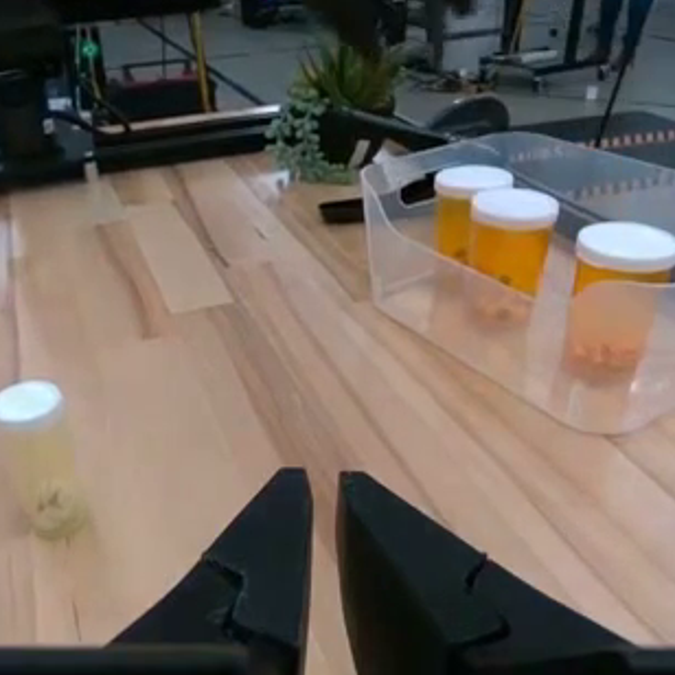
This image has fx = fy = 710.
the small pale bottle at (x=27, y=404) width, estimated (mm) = 26
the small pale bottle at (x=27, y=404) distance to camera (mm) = 270
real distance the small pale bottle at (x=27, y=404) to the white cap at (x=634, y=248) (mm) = 283
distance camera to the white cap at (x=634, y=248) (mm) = 334
